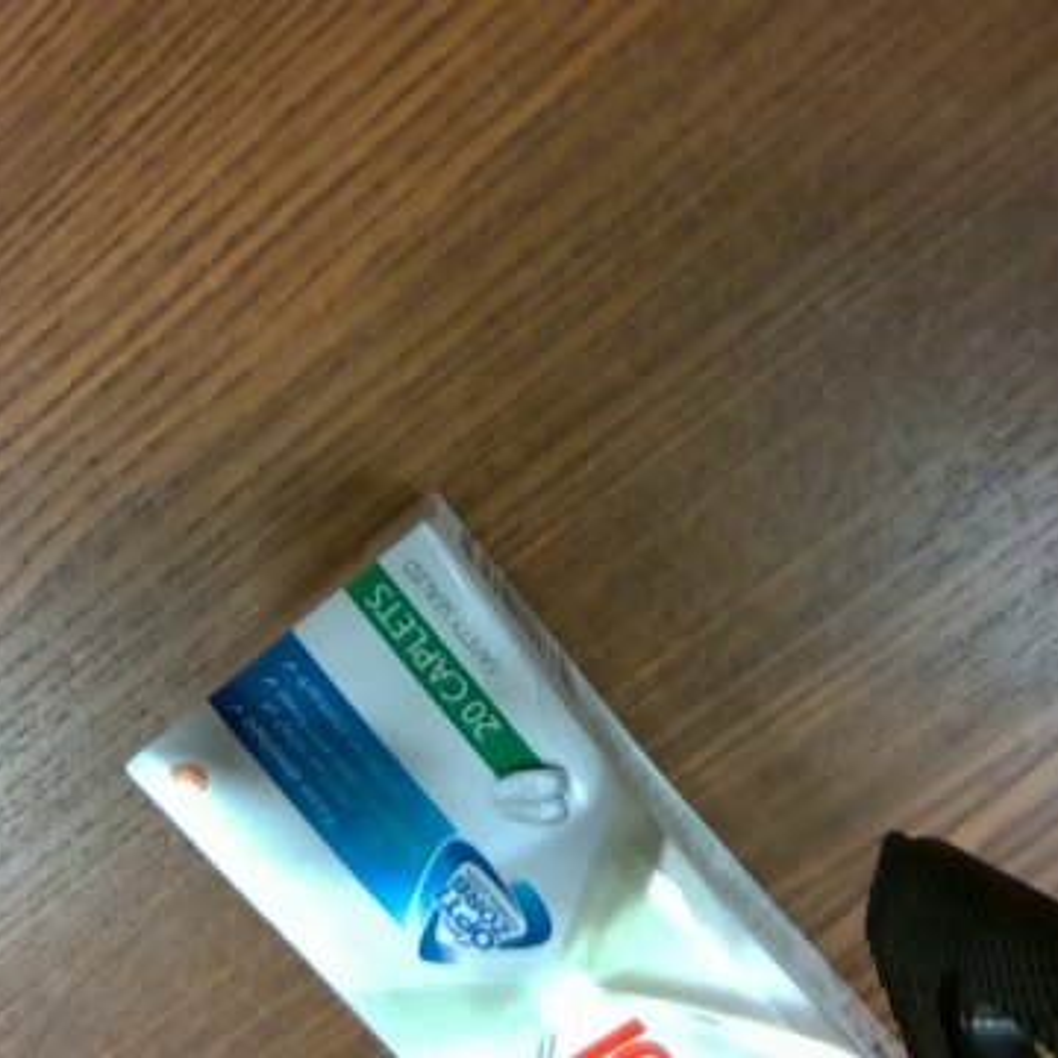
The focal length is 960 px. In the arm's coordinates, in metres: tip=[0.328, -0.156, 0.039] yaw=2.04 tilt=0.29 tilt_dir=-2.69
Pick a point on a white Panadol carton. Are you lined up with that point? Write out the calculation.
White Panadol carton: at (409, 783)
Where the gripper would land: (436, 789)
Gap right in the picture ≈ -0.003 m
Gap up in the picture ≈ 0.000 m
Picture right, in the arm's axes = (cos(yaw), sin(yaw)) = (cos(2.04), sin(2.04)) = (-0.452, 0.892)
Picture up, in the arm's axes = (-sin(yaw), cos(yaw)) = (-0.892, -0.452)
Move = gap right × picture right + gap up × picture up = -0.003 × (-0.452, 0.892) + 0.000 × (-0.892, -0.452) = (0.001, -0.003) m
Target = tip + move = (0.328, -0.156) + (0.001, -0.003) = (0.329, -0.159) m
Distance to move = √(0.001² + (-0.003)²) = 0.003 m
Lined up (within 0.02 m)? 0.003 < 0.02, so yes
